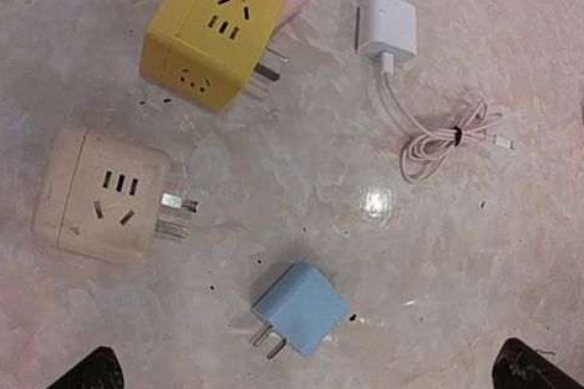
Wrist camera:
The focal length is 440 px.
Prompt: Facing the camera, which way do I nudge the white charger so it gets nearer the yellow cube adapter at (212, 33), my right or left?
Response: right

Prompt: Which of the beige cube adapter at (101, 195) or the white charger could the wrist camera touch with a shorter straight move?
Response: the beige cube adapter

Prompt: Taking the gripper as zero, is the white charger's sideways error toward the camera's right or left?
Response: right

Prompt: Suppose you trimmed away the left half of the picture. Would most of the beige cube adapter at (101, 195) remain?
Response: no

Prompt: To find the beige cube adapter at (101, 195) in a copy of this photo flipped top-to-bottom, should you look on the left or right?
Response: left

